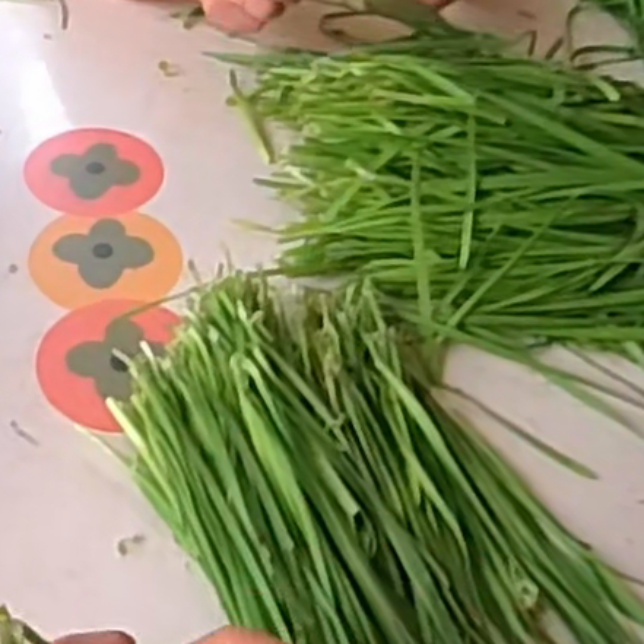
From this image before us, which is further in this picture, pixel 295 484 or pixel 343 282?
pixel 343 282

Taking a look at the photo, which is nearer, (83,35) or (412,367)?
(412,367)

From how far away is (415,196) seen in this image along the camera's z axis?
0.635m

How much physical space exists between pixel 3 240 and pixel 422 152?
26.9 cm

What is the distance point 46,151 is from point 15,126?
0.038m

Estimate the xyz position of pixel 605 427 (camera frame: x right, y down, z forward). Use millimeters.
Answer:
(154, 57, 596)

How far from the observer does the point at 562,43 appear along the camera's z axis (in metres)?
0.896

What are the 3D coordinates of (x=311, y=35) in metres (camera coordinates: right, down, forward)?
(-0.009, -0.245, 0.882)

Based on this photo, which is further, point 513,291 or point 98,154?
point 98,154

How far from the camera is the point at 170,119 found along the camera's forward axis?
750mm

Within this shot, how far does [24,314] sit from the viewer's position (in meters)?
0.596

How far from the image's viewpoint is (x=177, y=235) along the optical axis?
658 mm

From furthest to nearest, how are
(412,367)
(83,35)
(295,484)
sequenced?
(83,35)
(412,367)
(295,484)

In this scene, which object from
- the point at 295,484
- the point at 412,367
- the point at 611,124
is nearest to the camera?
the point at 295,484

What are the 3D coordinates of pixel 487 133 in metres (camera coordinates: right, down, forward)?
(0.103, -0.119, 0.666)

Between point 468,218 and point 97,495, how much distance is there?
10.98 inches

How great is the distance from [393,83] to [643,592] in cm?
34.0

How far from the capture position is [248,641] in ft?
1.098

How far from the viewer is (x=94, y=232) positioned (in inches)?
25.71

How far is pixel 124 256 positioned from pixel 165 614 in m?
0.245

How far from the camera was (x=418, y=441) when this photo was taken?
1.814ft

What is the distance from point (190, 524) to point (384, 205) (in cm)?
24.9

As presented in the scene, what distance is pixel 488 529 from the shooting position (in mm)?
527
